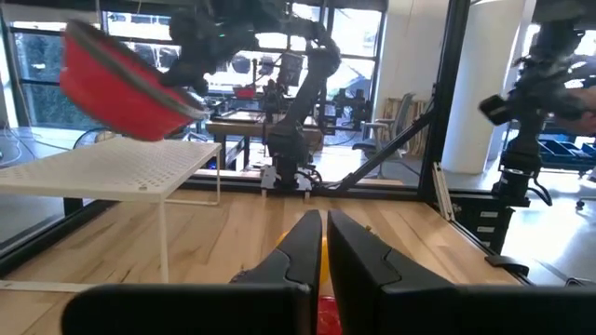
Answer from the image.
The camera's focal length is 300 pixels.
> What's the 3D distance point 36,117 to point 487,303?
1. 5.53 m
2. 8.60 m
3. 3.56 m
1.
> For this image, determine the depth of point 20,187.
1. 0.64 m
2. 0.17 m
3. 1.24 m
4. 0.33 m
4.
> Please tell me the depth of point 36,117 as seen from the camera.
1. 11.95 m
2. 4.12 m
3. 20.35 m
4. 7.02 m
2.
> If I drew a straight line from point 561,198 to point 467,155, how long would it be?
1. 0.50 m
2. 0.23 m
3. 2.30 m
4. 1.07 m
4.
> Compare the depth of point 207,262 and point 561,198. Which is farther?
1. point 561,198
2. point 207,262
1.
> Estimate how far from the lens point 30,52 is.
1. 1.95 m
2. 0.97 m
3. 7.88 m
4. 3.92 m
4.
